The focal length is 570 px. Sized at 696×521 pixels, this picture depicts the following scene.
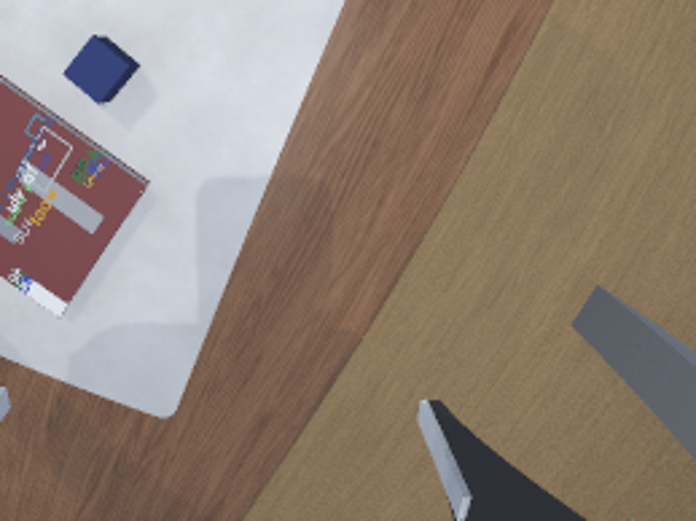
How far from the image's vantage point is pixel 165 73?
352 mm

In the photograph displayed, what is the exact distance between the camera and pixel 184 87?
357mm

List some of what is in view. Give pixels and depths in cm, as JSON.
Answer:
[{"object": "block", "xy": [100, 68], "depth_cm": 31.6}, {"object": "book", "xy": [9, 178], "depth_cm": 34.5}]

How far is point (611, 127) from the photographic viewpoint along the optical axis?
54.48 inches

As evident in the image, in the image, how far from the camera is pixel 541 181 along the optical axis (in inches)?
55.53

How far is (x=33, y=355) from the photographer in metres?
0.408

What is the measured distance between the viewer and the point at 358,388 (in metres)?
1.551

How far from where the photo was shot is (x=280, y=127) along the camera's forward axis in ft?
1.230

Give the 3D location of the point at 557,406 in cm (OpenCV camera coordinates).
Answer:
(66.6, 44.6, 166.7)

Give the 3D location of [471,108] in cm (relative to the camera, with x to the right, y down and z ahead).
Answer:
(8.9, -10.6, 38.7)

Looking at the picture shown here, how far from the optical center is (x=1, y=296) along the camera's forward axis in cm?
38.8
